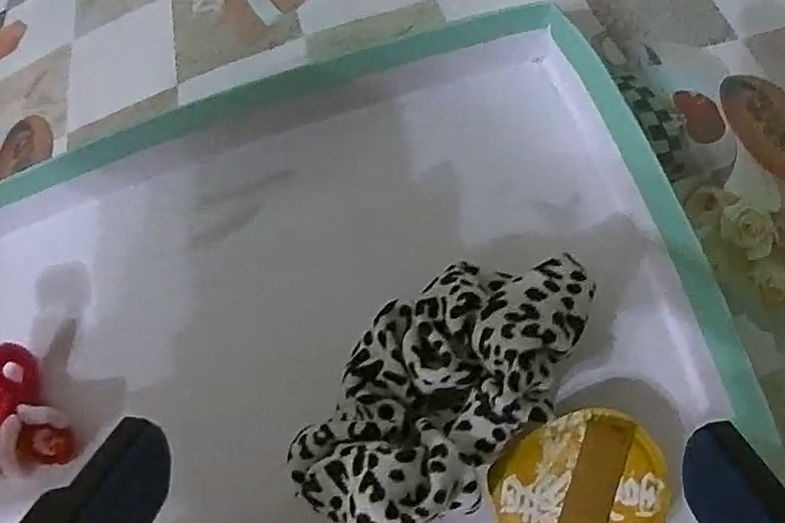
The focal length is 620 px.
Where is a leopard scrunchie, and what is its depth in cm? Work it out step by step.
Position in the image: (446, 388)
Edges: (365, 332), (518, 432)
Apparent size = √((518 - 365)² + (432 - 332)²) = 183 px
Physical size ≈ 5.3 cm
Distance from the camera = focal length × physical size / apparent size = 620 × 5.3 / 183 = 18.0 cm
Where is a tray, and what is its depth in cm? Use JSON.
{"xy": [651, 178], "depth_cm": 18.4}
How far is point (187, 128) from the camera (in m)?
0.221
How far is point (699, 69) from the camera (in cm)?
23.4
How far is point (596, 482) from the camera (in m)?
0.155
